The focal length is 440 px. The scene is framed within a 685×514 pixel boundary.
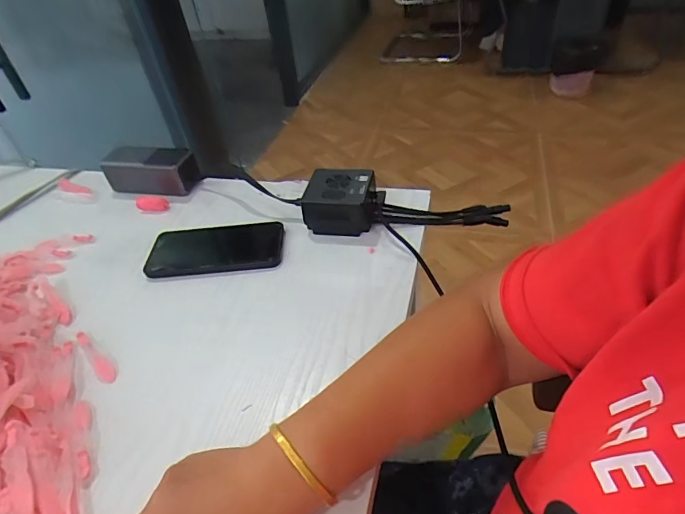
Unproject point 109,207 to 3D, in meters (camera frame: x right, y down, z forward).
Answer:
(-0.342, -0.072, 0.642)

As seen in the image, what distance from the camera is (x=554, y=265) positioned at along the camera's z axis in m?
0.28

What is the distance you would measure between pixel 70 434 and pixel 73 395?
4.4cm

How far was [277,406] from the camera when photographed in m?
0.37

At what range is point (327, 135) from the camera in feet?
7.29

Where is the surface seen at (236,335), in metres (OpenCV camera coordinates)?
(-0.105, 0.077, 0.431)

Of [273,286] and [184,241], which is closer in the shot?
[273,286]

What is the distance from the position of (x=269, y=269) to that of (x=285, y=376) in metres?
0.14

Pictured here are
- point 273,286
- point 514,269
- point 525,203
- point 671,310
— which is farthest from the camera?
point 525,203

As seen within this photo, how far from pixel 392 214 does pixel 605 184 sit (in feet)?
4.88

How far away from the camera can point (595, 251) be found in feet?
0.81

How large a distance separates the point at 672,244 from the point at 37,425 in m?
0.47

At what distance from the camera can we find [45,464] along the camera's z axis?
33.4cm

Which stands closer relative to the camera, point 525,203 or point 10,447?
point 10,447

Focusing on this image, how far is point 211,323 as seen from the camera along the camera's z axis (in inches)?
17.68

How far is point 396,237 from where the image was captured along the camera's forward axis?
499 millimetres

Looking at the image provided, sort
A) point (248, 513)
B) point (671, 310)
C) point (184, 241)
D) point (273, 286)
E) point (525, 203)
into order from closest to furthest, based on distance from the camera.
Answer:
point (671, 310) < point (248, 513) < point (273, 286) < point (184, 241) < point (525, 203)

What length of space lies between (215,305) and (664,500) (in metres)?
0.39

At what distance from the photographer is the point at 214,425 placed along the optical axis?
1.193ft

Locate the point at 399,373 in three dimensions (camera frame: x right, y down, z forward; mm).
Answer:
(40, 82, 307)

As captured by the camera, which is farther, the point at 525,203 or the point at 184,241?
the point at 525,203

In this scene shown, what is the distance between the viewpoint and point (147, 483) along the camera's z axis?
33.4 centimetres

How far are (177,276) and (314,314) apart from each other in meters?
0.18
